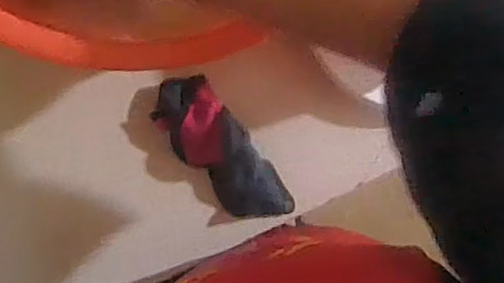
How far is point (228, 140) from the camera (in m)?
0.538
